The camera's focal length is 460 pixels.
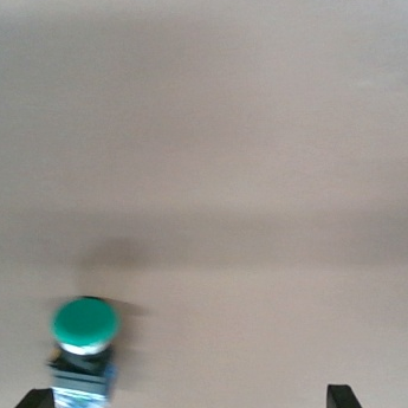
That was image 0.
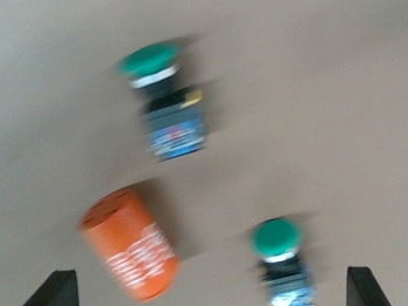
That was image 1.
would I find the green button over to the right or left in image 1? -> Right.
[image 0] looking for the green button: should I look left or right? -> Left.
